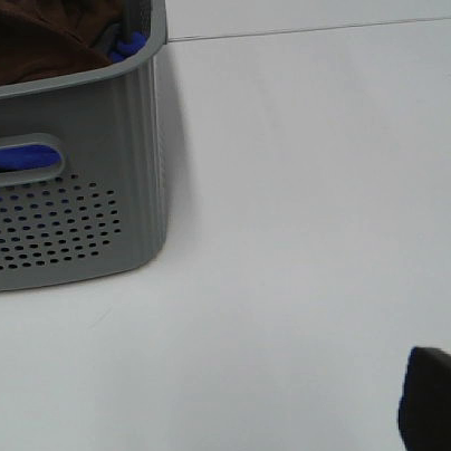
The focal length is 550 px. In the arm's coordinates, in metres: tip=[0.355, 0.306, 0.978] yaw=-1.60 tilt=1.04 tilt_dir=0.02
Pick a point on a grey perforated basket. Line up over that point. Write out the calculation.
Grey perforated basket: pixel (18, 223)
Where the gripper would land: below the picture
Gap right in the picture ≈ -0.123 m
Gap up in the picture ≈ 0.200 m
Picture right, in the arm's axes = (cos(yaw), sin(yaw)) = (cos(-1.60), sin(-1.60)) = (-0.029, -1.000)
Picture up, in the arm's axes = (-sin(yaw), cos(yaw)) = (1.000, -0.029)
Move = gap right × picture right + gap up × picture up = -0.123 × (-0.029, -1.000) + 0.200 × (1.000, -0.029) = (0.204, 0.117) m
Goal = tip + move = (0.355, 0.306) + (0.204, 0.117) = (0.559, 0.423) m
Distance to move = √(0.204² + 0.117²) = 0.235 m
Lined up to begin with (within 0.02 m)? 0.235 ≥ 0.02, so no
